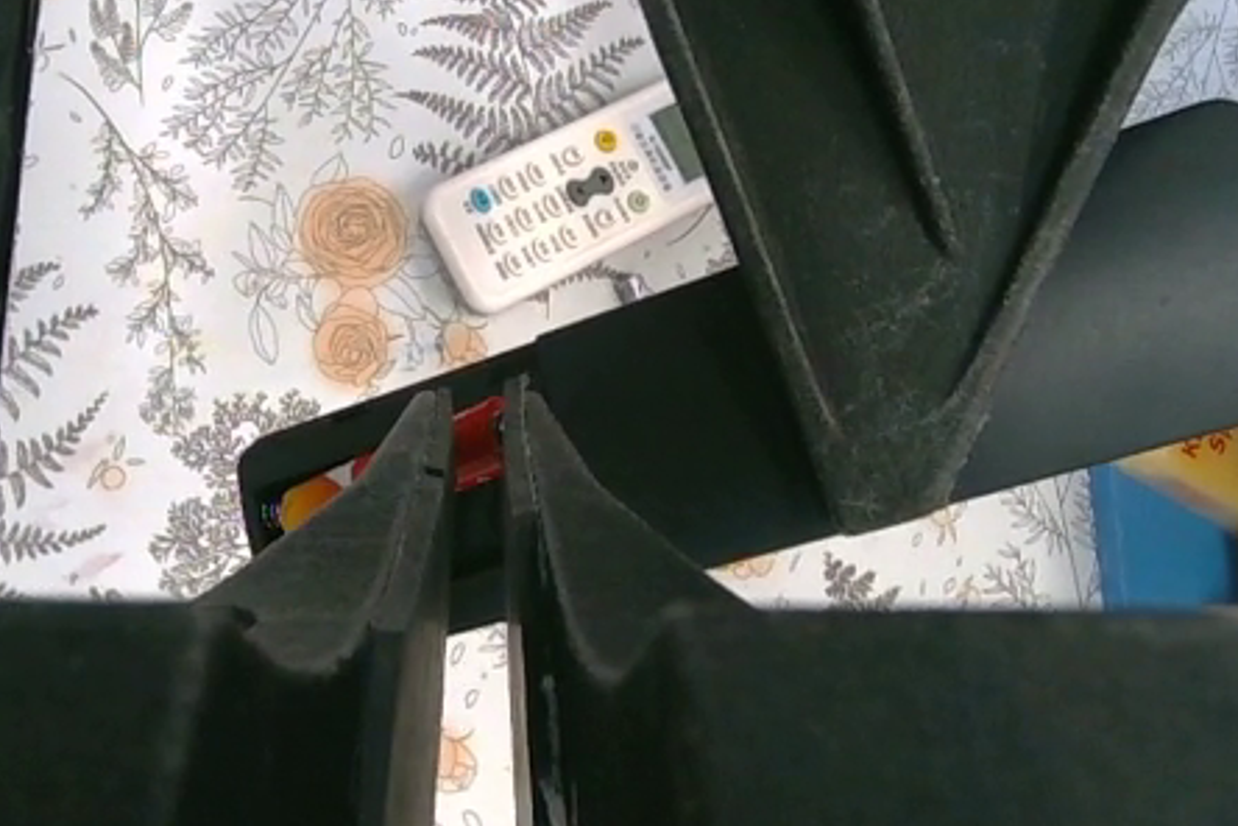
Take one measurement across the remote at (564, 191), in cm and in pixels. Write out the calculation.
True size ≈ 4.8 cm
Opposite edges: (540, 140), (597, 262)
Size in the image = √((597 - 540)² + (262 - 140)²) = 135 px
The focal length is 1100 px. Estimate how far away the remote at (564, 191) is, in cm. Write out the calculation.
Depth = focal length · true size / size in the image = 1100 · 4.8 / 135 = 39.1 cm
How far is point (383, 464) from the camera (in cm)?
11.5
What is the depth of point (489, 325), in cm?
39.8
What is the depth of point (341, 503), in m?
0.102
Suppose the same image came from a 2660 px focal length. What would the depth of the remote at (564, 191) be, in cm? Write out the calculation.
Depth = focal length · true size / size in the image = 2660 · 4.8 / 135 = 94.6 cm
